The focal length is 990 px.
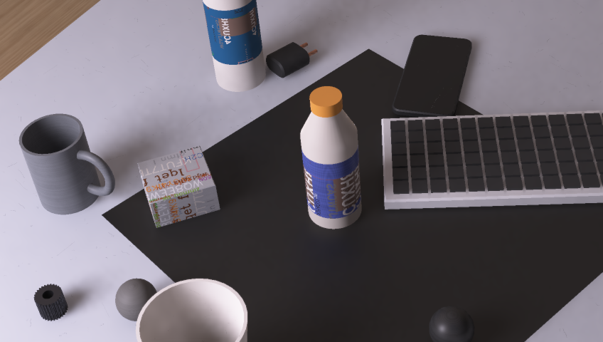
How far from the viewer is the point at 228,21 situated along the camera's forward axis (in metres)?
1.107

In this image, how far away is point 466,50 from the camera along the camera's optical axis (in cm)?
118.3

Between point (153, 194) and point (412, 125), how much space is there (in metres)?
0.290

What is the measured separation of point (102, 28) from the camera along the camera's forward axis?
4.250ft

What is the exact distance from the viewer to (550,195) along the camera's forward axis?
99.2cm

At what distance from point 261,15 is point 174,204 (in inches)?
14.71

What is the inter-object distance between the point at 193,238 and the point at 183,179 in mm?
61

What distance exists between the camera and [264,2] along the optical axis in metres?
1.308

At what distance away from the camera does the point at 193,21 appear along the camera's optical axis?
1289 millimetres

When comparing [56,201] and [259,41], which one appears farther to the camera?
[259,41]

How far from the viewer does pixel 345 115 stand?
0.933 m

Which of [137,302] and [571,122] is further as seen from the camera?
[571,122]

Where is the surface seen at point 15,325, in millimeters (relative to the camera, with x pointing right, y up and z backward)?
(-272, -147, -943)

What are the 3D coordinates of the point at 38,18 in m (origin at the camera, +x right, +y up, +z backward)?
(-0.697, 0.405, -2.633)

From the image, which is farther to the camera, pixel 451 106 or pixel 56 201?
pixel 451 106

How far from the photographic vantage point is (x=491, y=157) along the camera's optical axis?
1.033 metres

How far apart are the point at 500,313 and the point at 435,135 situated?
0.234 metres
